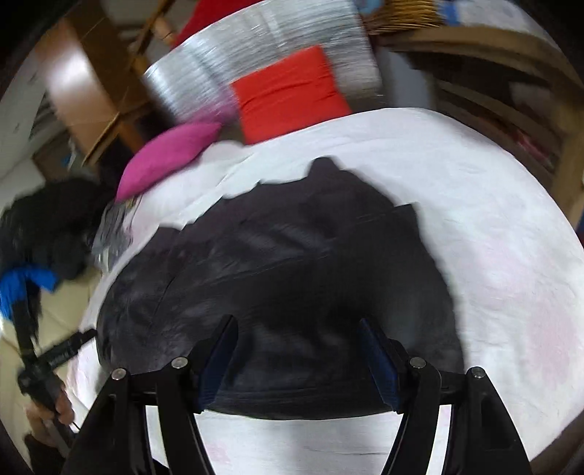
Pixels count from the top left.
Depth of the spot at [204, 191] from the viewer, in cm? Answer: 59.4
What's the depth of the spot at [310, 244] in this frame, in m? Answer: 0.202
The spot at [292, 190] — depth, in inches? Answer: 11.9
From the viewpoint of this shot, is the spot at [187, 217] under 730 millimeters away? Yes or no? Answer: Yes
